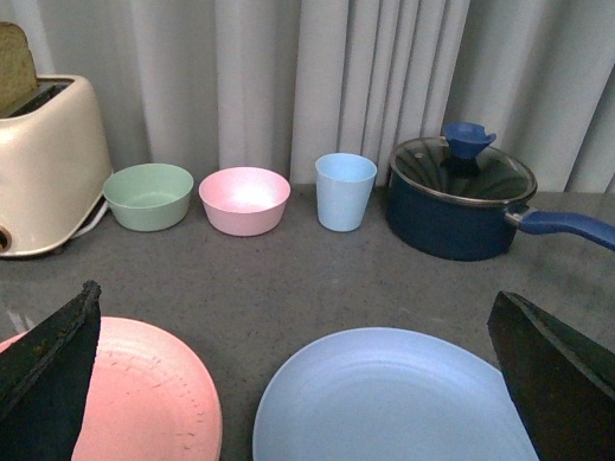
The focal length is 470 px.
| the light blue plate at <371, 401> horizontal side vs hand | right |
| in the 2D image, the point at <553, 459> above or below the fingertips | below |
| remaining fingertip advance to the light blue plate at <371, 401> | 178 mm |
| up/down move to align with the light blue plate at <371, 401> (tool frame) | 270 mm down |
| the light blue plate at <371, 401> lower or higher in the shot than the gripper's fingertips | lower |
